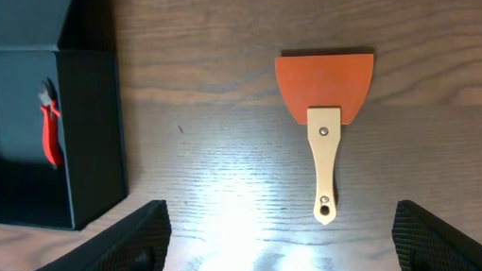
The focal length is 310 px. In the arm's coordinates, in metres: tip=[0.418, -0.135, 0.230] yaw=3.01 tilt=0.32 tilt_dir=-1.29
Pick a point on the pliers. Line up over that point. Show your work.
Pliers: pixel (48, 98)
Spot straight below the gripper: (310, 117)
Offset right in the image ~ -0.316 m
Offset up in the image ~ 0.013 m
Image right, in the arm's axes = (cos(yaw), sin(yaw)) = (cos(3.01), sin(3.01)) = (-0.991, 0.131)
Image up, in the arm's axes = (-sin(yaw), cos(yaw)) = (-0.131, -0.991)
Move = offset right * image right + offset up * image up = -0.316 * (-0.991, 0.131) + 0.013 * (-0.131, -0.991) = (0.311, -0.054) m
Goal = tip + move = (0.418, -0.135) + (0.311, -0.054) = (0.729, -0.189) m
Length of the move = sqrt(0.311**2 + (-0.054)**2) = 0.316 m
Lined up before moving (within 0.02 m)? 0.316 >= 0.02, so no
